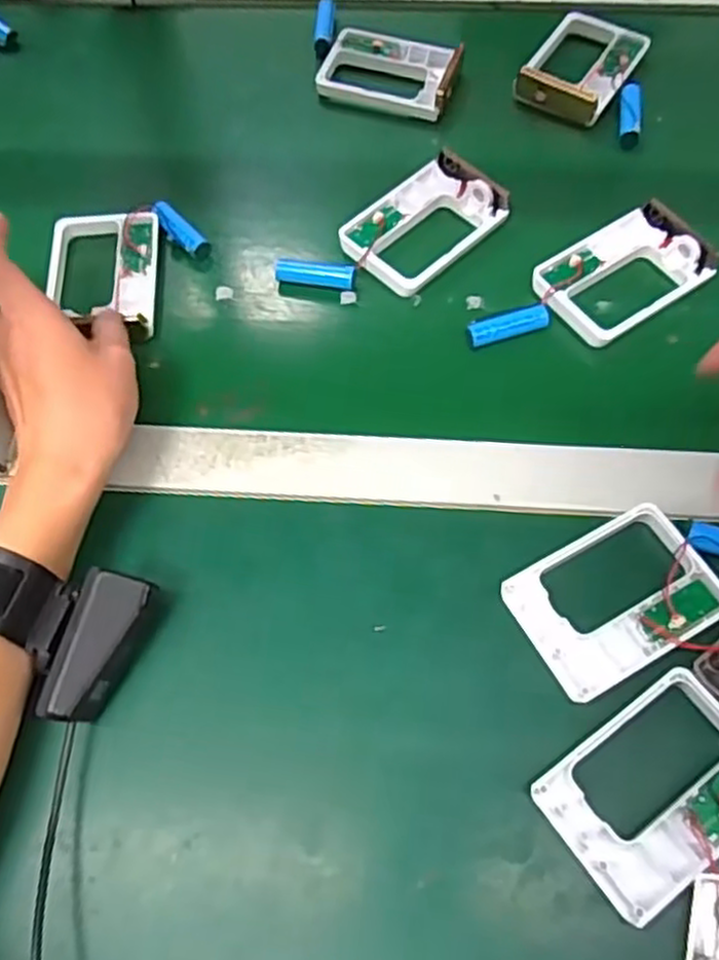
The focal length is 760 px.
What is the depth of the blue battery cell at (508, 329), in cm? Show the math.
Opposite edges: (468, 337), (549, 314)
Real size ≈ 5.0 cm
Size in pixels = sqrt((549 - 468)^2 + (337 - 314)^2) = 84 px
Depth = focal length * real size / size in pixels = 760 * 5.0 / 84 = 45.2 cm
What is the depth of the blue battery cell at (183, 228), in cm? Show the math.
Opposite edges: (152, 206), (206, 256)
Real size ≈ 4.9 cm
Size in pixels = sqrt((206 - 152)^2 + (256 - 206)^2) = 74 px
Depth = focal length * real size / size in pixels = 760 * 4.9 / 74 = 50.3 cm
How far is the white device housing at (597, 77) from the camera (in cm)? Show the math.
Opposite edges: (611, 23), (544, 114)
Real size ≈ 8.4 cm
Size in pixels = sqrt((611 - 544)^2 + (114 - 23)^2) = 113 px
Depth = focal length * real size / size in pixels = 760 * 8.4 / 113 = 56.5 cm
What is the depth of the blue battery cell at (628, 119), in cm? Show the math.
Opposite edges: (630, 82), (630, 148)
Real size ≈ 4.7 cm
Size in pixels = 148 - 82 = 66 px
Depth = focal length * real size / size in pixels = 760 * 4.7 / 66 = 54.1 cm
